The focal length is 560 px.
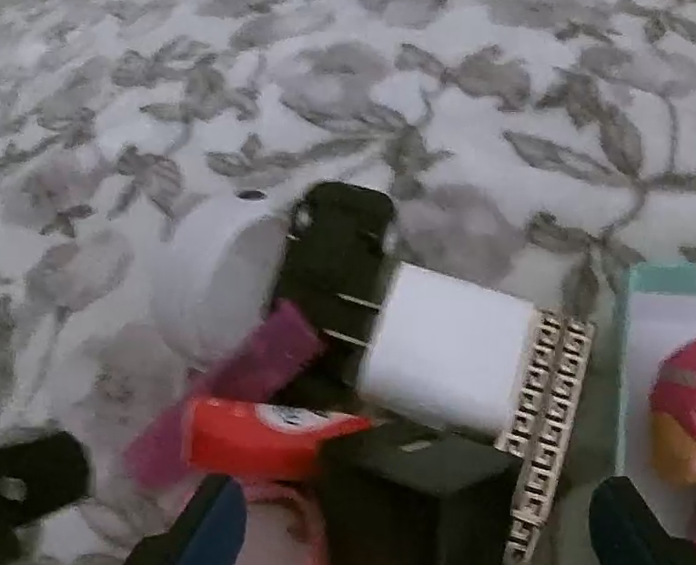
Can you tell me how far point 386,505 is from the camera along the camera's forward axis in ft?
0.346

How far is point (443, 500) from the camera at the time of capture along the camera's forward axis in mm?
97

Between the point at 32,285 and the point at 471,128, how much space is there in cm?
21.4

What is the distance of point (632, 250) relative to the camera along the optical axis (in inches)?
7.06

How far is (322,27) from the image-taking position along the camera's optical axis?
0.983 ft

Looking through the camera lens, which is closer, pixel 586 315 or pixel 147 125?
pixel 586 315

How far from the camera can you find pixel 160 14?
0.372 meters

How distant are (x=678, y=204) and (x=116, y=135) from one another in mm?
271

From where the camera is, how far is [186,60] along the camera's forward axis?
1.037 feet

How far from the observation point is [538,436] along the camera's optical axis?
0.140 m

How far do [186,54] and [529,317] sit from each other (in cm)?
27.6

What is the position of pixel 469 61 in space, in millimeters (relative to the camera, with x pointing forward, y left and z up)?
(253, -56, 108)

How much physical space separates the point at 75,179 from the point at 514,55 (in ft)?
0.769

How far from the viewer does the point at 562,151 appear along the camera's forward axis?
20.8cm

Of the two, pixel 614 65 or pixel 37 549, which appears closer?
pixel 37 549

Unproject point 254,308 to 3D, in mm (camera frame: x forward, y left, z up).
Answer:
(184, 31, -8)

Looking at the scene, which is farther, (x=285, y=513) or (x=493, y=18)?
(x=493, y=18)
